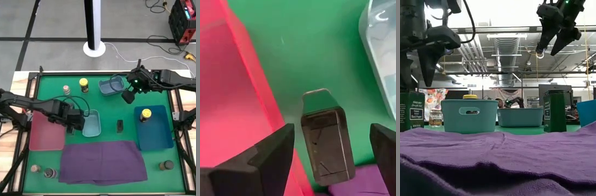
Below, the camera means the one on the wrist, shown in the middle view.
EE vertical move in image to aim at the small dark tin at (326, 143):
down
